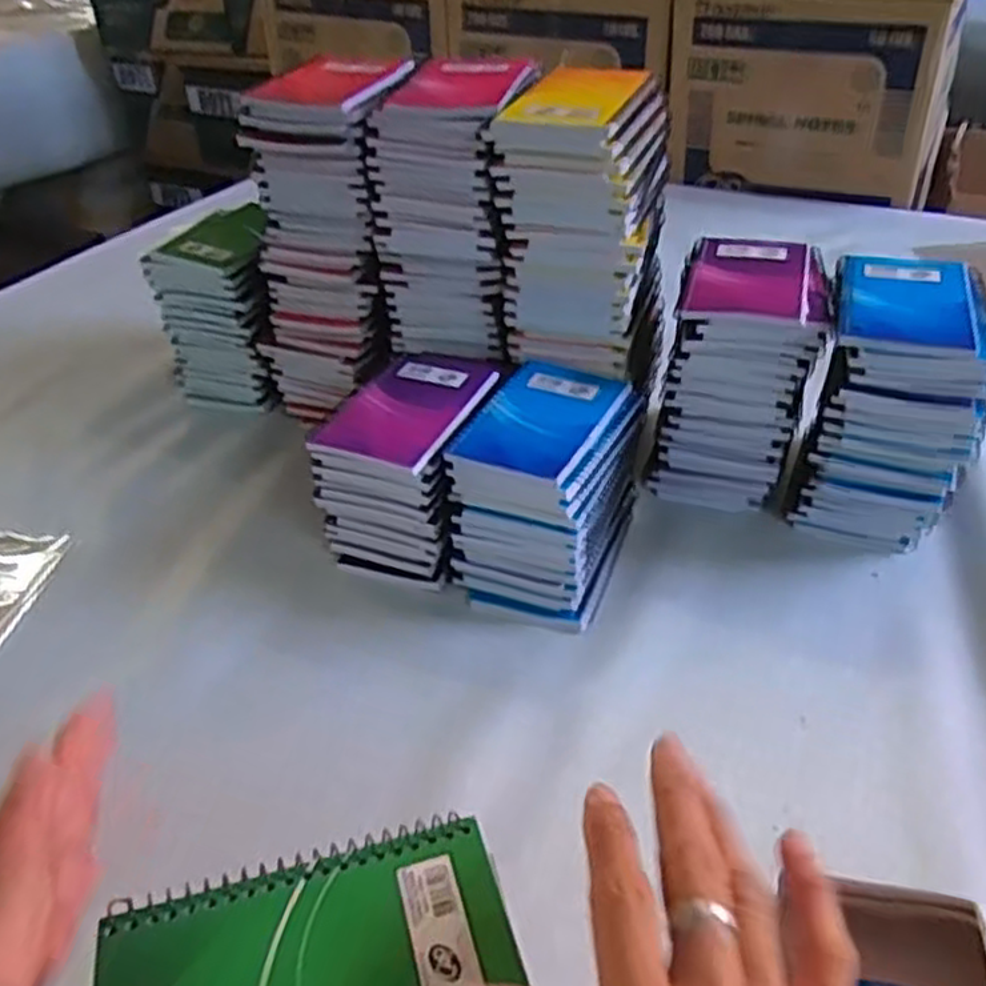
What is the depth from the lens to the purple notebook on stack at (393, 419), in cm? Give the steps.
Opposite edges: (308, 449), (500, 367)
True size across the line of sight: about 14.5 cm
Apparent size = sqrt((500 - 308)^2 + (449 - 367)^2) = 209 px
Focal length: about 900 px
Distance = focal length * true size / apparent size = 900 * 14.5 / 209 = 62.4 cm
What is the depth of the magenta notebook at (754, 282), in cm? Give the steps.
Opposite edges: (684, 276), (829, 290)
True size across the line of sight: about 10.5 cm
Apparent size = sqrt((829 - 684)^2 + (290 - 276)^2) = 146 px
Distance = focal length * true size / apparent size = 900 * 10.5 / 146 = 64.7 cm
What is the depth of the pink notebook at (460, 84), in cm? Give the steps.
Opposite edges: (383, 106), (539, 70)
True size across the line of sight: about 11.7 cm
Apparent size = sqrt((539 - 383)^2 + (106 - 70)^2) = 160 px
Distance = focal length * true size / apparent size = 900 * 11.7 / 160 = 65.8 cm
